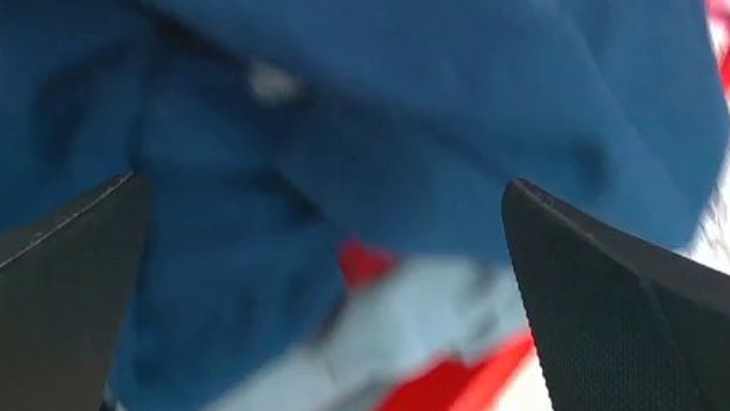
fingertip-to-navy cloth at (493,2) lateral offset (millimetres; use signs: + is right) = 44
the navy cloth approach depth from the fingertips (millimetres) = 45
